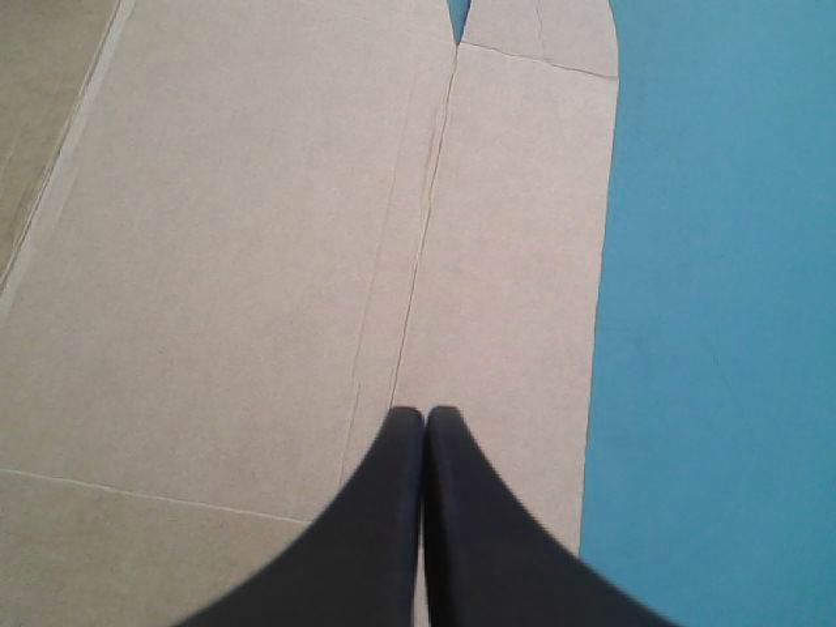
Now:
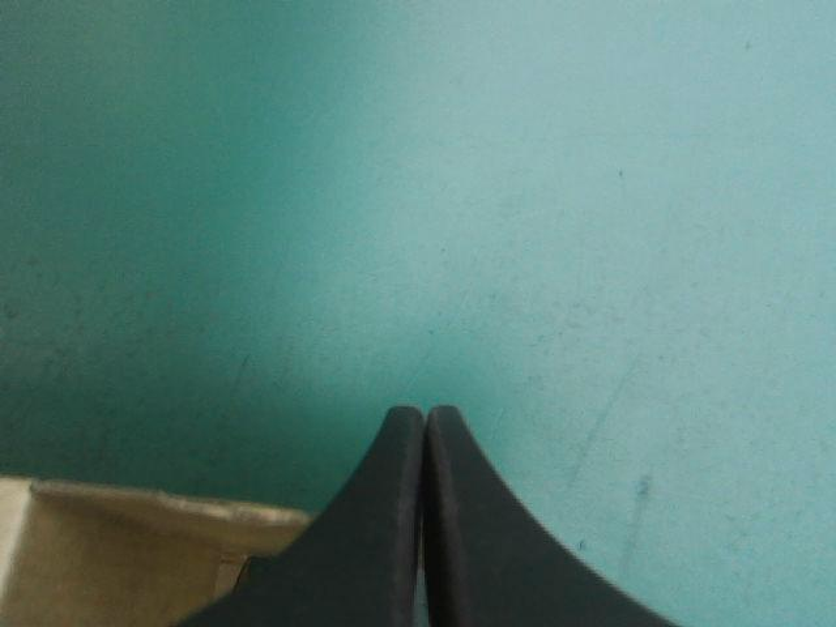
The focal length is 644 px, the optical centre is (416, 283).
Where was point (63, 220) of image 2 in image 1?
out of view
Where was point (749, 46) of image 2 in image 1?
out of view
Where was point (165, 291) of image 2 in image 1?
out of view
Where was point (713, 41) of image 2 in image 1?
out of view
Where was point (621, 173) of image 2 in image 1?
out of view
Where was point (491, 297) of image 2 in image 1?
out of view
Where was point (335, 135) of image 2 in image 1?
out of view
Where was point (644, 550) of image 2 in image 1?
[494, 129]
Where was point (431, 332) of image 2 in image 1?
out of view
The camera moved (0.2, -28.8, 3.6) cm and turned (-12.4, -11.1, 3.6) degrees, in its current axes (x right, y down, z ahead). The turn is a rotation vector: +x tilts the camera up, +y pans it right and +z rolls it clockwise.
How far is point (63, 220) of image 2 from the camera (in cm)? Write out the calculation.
Same point in image 1: out of view, so can't triangulate
Estimated depth ≈ 31.8 cm
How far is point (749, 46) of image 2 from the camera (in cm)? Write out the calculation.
Same point in image 1: out of view, so can't triangulate
Estimated depth ≈ 31.2 cm
